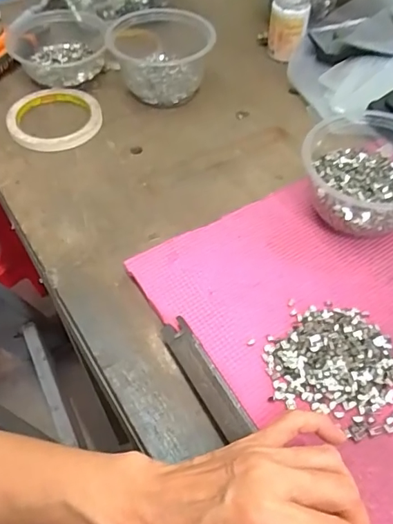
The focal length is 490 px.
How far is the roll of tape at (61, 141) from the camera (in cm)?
52.4
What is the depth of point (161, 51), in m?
0.518
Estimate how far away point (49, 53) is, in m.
0.551
